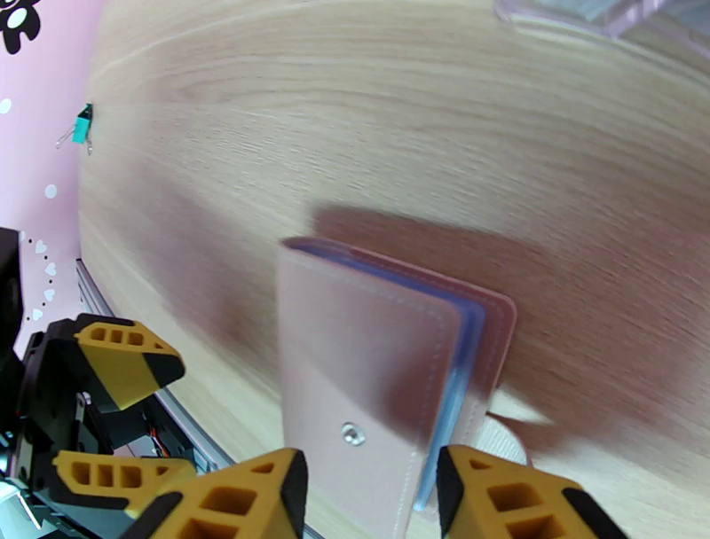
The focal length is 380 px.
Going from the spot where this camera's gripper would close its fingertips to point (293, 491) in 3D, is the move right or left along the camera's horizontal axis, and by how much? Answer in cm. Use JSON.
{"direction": "left", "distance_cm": 2.0}

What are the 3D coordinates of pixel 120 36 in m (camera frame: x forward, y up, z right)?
(0.231, 0.232, -0.236)

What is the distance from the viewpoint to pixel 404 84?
102 millimetres

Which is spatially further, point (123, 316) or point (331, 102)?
point (123, 316)

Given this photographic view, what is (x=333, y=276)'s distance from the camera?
0.346 feet

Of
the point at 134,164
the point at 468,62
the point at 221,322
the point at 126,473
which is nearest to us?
the point at 468,62

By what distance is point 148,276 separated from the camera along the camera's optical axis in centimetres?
24.7

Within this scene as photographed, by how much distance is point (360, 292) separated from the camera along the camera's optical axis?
0.100 m

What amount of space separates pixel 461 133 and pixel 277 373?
133mm

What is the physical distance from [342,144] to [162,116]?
0.150 meters

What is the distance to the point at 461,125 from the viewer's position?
0.095 m

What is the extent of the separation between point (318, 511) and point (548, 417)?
6.17 inches

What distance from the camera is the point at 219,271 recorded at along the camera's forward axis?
0.591 ft

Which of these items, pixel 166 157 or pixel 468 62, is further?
pixel 166 157

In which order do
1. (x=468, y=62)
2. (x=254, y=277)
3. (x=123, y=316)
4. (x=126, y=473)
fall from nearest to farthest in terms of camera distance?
1. (x=468, y=62)
2. (x=126, y=473)
3. (x=254, y=277)
4. (x=123, y=316)

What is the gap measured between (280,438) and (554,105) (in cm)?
19.4

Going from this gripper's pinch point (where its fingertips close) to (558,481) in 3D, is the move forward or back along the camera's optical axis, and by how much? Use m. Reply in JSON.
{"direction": "back", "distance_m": 0.027}

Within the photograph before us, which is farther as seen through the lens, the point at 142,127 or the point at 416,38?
the point at 142,127

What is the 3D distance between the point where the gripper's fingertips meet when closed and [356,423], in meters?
0.023

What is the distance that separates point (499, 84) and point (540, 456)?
0.114 metres

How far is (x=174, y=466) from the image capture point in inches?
4.81

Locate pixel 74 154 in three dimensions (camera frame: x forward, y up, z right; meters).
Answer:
(0.396, 0.185, -0.436)

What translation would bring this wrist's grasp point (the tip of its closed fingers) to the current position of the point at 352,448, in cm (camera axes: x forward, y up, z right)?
(2.6, -0.8, -0.7)

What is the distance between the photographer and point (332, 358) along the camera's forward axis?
11.3cm

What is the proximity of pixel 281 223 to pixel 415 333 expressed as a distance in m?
0.080

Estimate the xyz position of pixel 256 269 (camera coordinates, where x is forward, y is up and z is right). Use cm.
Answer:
(16.1, 0.4, -4.9)

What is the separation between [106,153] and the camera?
0.275 m
